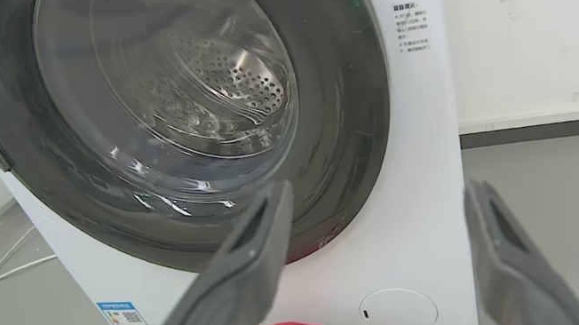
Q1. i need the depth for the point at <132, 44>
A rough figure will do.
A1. 55 centimeters

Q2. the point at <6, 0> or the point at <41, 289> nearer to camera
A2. the point at <6, 0>

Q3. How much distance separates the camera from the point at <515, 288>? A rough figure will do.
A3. 7 centimeters

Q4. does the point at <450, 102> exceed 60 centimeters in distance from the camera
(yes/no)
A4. no

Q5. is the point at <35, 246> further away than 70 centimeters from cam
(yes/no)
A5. yes

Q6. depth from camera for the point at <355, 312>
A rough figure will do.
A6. 64 centimeters

